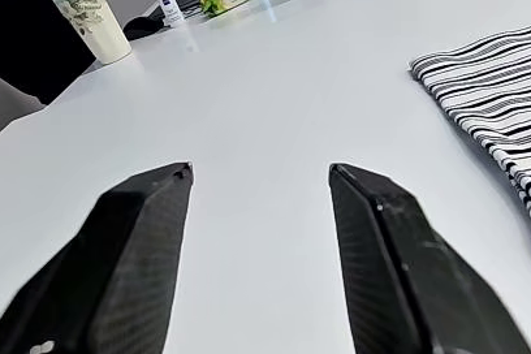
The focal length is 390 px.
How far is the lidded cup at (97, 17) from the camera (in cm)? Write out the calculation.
Actual span ~ 7.8 cm
Edges: (77, 30), (111, 9)
Span in pixels = sqrt((111 - 77)**2 + (30 - 9)**2) = 40 px
Distance from the camera = focal length * actual span / span in pixels = 390 * 7.8 / 40 = 76.0 cm
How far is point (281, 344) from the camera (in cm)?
18.8
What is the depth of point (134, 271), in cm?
6.4
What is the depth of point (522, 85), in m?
0.264
